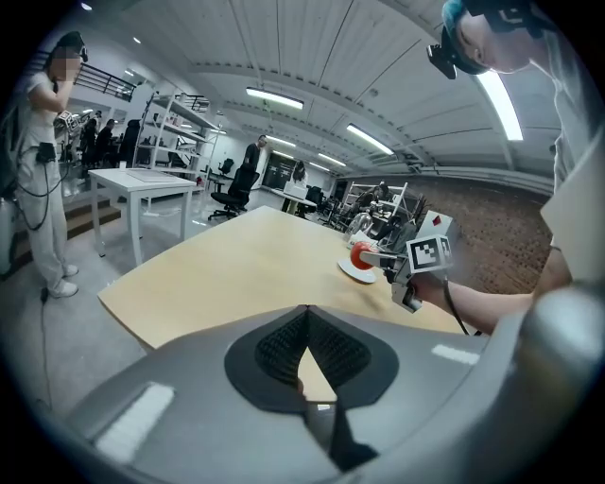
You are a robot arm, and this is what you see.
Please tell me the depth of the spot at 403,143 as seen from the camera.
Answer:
2.27 m
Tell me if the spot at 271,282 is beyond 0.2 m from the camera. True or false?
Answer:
True
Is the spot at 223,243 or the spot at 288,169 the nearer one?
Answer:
The spot at 223,243
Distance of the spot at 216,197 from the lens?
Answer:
2.01 m
